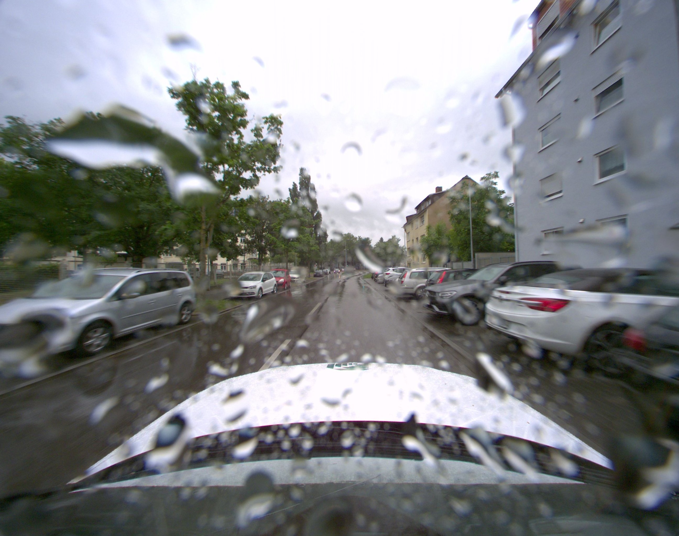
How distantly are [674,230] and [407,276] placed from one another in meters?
8.68

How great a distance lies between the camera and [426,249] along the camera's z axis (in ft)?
99.4

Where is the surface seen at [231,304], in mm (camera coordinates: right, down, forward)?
(-4740, 1584, 10648)

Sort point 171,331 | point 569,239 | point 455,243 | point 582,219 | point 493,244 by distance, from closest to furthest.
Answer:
point 171,331
point 582,219
point 569,239
point 493,244
point 455,243

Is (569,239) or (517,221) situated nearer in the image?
(569,239)

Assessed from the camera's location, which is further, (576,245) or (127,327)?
(576,245)

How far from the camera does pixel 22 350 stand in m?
4.16

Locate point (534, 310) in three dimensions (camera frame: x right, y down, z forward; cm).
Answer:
(283, 65, 379)

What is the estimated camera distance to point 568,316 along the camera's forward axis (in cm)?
357

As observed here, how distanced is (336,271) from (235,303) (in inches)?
2523

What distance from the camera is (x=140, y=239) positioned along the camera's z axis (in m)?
16.1

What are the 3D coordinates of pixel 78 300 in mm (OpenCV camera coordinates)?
(-5063, 645, 4840)

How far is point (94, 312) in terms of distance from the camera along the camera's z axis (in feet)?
16.0

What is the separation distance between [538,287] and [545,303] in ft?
1.44

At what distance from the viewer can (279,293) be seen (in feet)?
61.7

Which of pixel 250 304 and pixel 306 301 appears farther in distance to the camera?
pixel 250 304

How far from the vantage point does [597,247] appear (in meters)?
10.7

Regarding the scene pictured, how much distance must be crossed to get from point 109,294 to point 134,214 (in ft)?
32.0

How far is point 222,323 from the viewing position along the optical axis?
1274cm

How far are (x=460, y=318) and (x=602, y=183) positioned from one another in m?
9.73

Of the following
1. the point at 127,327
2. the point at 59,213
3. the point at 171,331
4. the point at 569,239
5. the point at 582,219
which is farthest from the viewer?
the point at 59,213

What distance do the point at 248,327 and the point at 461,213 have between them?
1925cm

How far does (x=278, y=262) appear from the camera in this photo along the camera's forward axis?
52.0 metres
